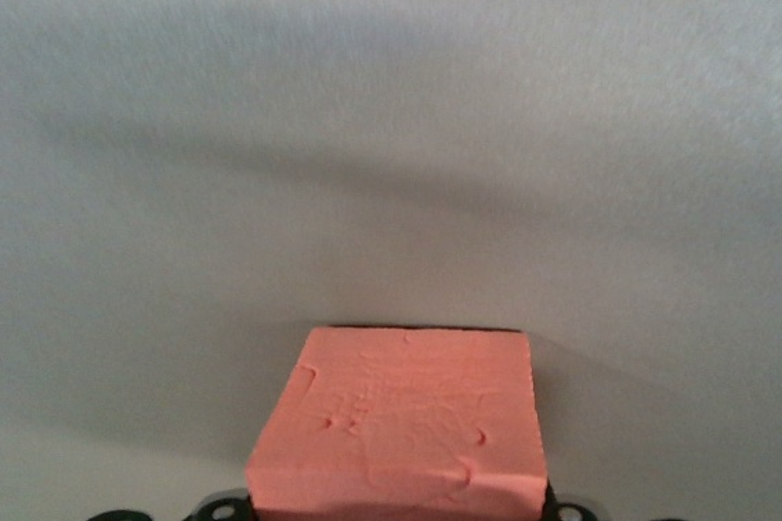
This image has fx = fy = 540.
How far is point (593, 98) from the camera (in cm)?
12.7
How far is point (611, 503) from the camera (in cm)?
17.3
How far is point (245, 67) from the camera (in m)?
0.133
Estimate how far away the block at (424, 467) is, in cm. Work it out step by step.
Physical span ≈ 6.1 cm
Opposite edges: (248, 467), (545, 467)
Span in the image = 545 - 248 = 297 px
Depth = focal length · physical span / span in the image = 540 · 6.1 / 297 = 11.1 cm
